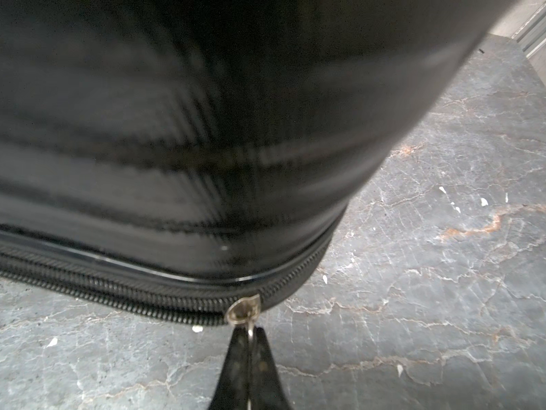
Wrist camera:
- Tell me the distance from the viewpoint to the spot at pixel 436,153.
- 29.9 centimetres
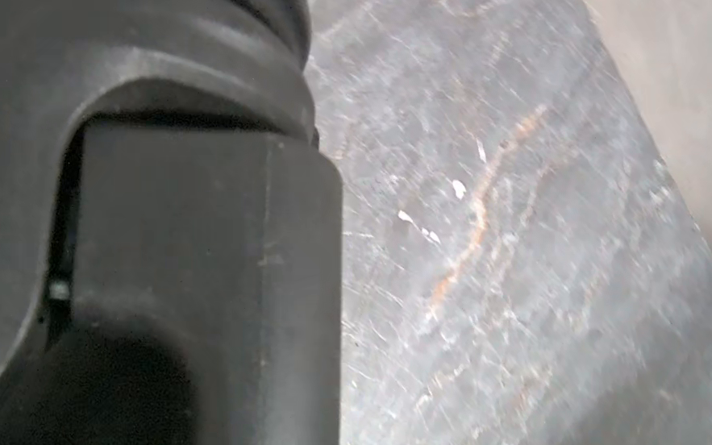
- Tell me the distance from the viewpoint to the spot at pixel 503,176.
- 40.8 centimetres
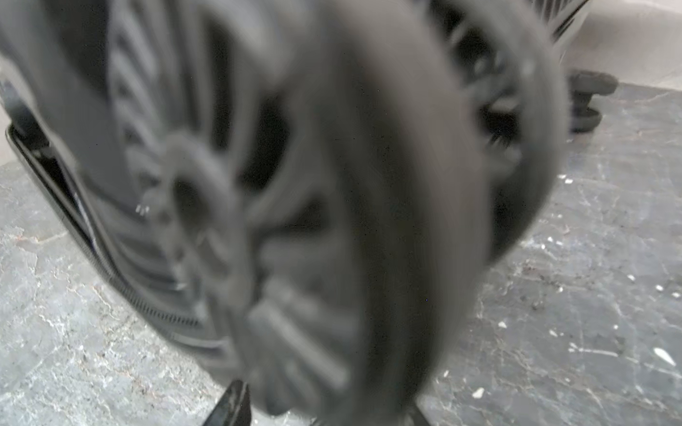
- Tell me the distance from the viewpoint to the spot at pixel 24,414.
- 19.5 centimetres
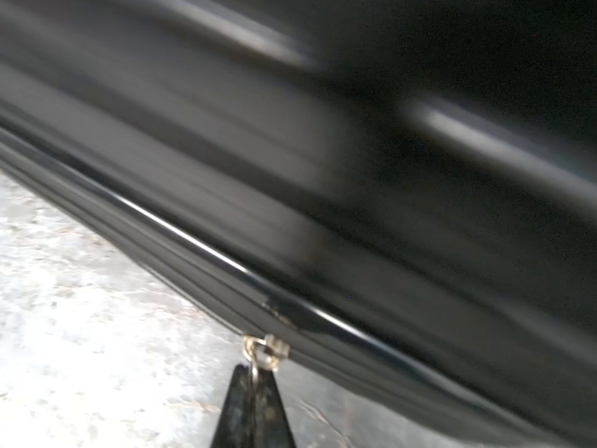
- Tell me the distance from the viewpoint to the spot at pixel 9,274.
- 16.1 centimetres
